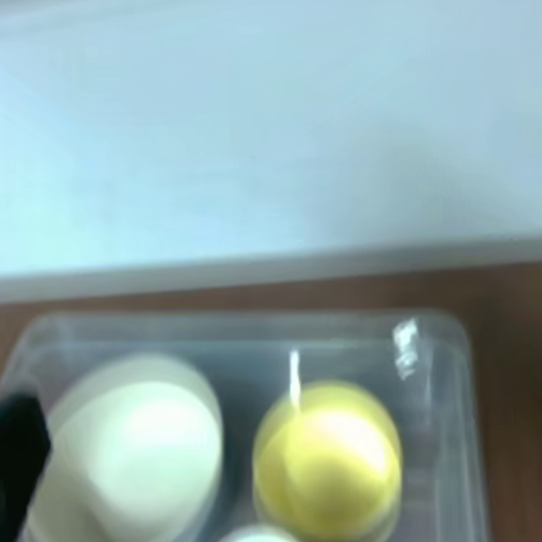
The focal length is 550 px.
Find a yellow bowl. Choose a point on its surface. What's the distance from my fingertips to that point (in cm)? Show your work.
Where the fingertips would meet: at (297, 441), depth ≈ 9.5 cm
Yellow bowl: at (328, 443), depth ≈ 44.5 cm
Ahead = object depth - fingertip depth = 44.5 - 9.5 = 35.0 cm
Right of the fingertips ≈ 2.4 cm
Down from the fingertips ≈ 13.1 cm
Straight-line distance = sqrt(ahead^2 + right^2 + down^2) = sqrt(35.0^2 + 2.4^2 + 13.1^2) = 37.4 cm
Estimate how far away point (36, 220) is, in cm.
63.7
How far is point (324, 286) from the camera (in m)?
0.632
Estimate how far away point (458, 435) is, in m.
0.396
